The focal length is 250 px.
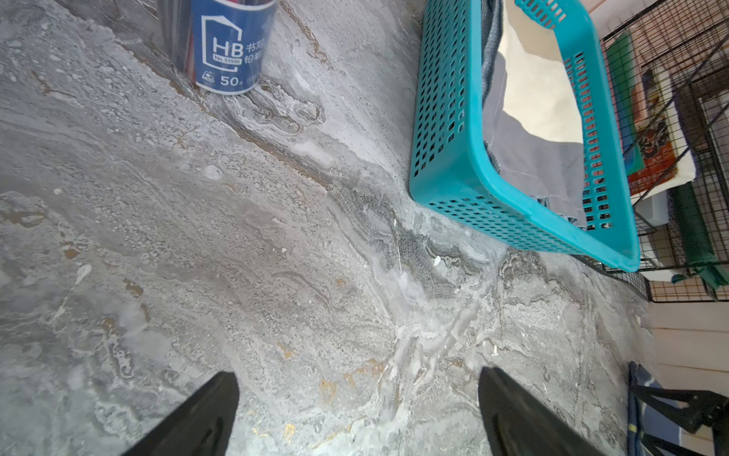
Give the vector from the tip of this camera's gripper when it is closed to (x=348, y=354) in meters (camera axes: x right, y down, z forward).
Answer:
(-0.009, 0.040, 0.105)

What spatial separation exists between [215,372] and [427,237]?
20.7cm

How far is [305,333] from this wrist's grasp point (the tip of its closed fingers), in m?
0.102

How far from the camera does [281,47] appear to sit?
0.744 ft

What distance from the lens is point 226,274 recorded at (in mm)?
171

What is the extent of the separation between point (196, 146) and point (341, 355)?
0.177 meters

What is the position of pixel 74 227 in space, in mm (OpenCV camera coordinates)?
(-156, -2, 139)

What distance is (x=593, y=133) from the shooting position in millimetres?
312

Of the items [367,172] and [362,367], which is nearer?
[362,367]

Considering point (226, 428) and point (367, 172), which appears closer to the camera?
point (226, 428)

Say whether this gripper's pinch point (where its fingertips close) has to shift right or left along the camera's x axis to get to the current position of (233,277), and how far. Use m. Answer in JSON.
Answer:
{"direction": "left", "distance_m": 0.085}

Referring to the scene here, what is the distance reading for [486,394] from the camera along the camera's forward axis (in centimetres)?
9.1

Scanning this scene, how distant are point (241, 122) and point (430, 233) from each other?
0.198 meters

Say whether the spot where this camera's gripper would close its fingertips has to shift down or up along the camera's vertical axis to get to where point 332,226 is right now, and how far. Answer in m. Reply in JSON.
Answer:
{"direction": "up", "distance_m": 0.054}

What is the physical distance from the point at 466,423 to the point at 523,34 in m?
0.426

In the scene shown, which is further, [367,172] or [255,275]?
[367,172]

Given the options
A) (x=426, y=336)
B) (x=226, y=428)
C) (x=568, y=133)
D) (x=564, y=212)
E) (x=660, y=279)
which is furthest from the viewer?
(x=660, y=279)

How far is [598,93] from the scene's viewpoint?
315mm

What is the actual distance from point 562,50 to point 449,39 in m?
0.245

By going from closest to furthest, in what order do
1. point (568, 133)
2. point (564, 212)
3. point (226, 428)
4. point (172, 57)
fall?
1. point (226, 428)
2. point (172, 57)
3. point (564, 212)
4. point (568, 133)

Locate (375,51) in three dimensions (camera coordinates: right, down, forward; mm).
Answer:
(18, -188, 285)

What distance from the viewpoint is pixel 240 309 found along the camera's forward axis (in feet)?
0.560

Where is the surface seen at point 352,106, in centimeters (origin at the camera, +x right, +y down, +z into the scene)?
(-0.7, -11.5, 25.3)

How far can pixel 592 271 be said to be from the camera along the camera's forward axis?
428mm

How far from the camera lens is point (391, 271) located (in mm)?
235

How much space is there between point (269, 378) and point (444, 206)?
0.197 meters

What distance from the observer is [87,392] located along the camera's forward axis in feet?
0.425
